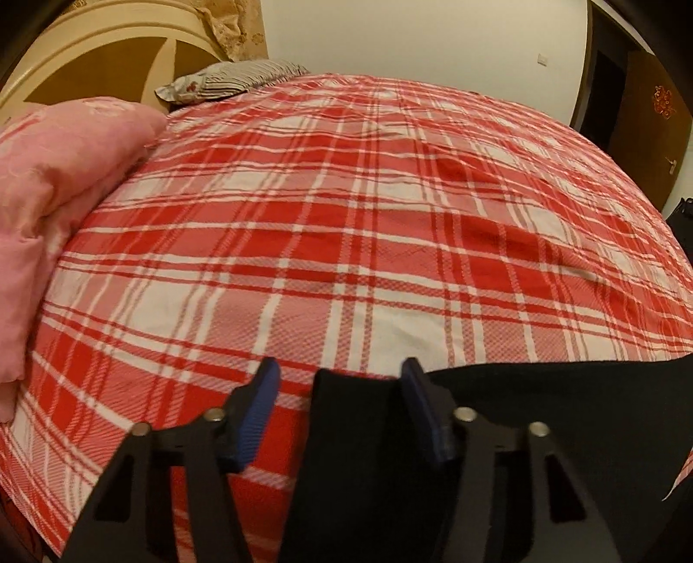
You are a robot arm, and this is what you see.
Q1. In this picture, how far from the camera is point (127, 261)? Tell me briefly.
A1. The z-distance from the camera to point (127, 261) is 18.0 cm.

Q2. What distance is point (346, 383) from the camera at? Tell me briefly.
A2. The distance from the camera to point (346, 383) is 11.7 cm.

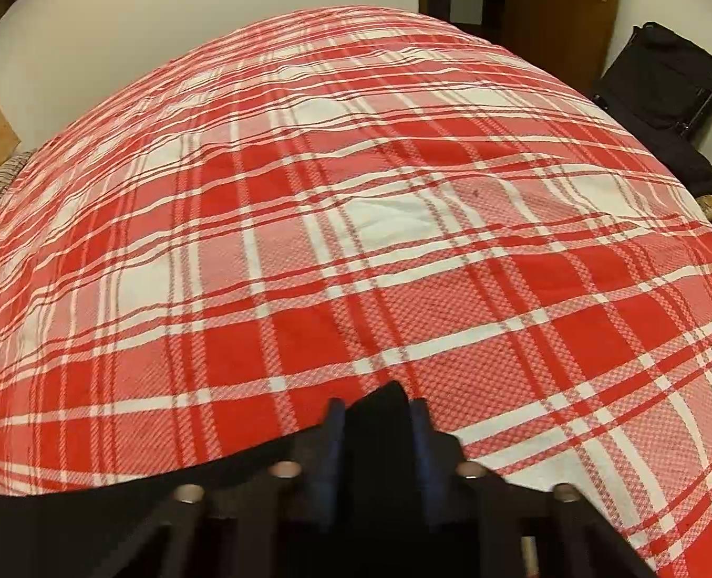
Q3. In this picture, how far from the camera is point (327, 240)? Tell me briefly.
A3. The z-distance from the camera to point (327, 240) is 18.5 cm.

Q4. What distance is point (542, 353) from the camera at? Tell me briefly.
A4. The distance from the camera to point (542, 353) is 12.5 cm.

